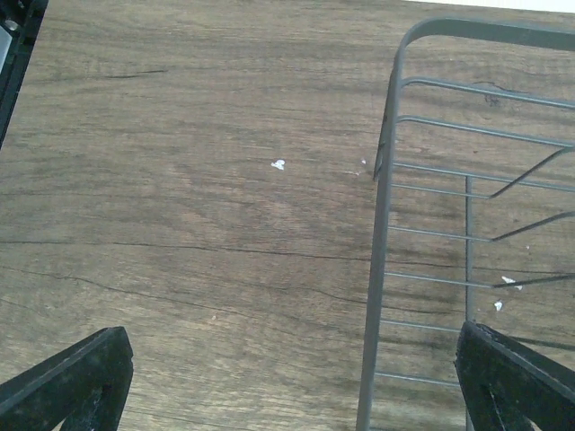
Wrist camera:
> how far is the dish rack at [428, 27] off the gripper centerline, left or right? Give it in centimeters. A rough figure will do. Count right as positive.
6
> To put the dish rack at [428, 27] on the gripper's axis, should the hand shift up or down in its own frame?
up
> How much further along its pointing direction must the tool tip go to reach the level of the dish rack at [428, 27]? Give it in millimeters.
107
